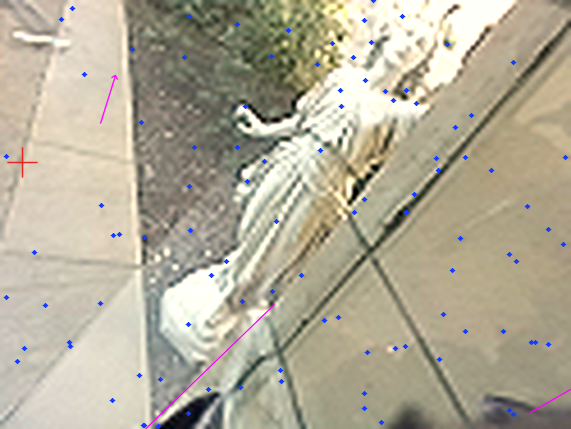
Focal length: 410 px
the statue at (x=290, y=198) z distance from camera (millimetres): 1108
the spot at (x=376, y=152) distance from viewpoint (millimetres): 1007
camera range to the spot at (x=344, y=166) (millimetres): 1025
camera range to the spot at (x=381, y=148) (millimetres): 1001
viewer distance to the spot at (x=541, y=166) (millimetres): 420
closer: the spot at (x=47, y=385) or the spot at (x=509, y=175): spot at (x=509, y=175)
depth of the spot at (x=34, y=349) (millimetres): 1188
